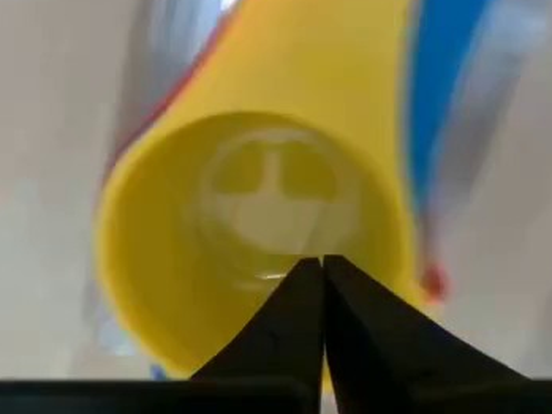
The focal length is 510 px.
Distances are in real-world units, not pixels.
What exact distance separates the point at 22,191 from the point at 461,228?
162mm

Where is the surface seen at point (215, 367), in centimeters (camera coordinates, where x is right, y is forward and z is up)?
(-0.7, 6.2, -1.9)

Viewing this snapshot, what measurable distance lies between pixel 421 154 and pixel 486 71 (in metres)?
0.03

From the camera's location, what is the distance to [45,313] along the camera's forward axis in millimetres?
208

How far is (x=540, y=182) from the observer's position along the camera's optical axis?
6.97 inches

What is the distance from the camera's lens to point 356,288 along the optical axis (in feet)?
0.29

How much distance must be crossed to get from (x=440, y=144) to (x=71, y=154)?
0.428ft

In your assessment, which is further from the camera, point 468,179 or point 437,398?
point 468,179

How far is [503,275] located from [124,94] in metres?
0.15

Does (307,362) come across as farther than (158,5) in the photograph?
No

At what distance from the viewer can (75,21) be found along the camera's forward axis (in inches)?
6.62

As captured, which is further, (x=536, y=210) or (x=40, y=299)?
(x=40, y=299)

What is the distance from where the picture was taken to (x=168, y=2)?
0.540ft

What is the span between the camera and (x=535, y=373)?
0.20 meters

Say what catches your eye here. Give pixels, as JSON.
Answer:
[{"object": "yellow measuring cup", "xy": [260, 242]}]

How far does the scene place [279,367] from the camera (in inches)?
2.42

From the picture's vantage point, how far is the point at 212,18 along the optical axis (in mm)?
165

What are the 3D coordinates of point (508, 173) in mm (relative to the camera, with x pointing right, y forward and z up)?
(80, 177, 12)
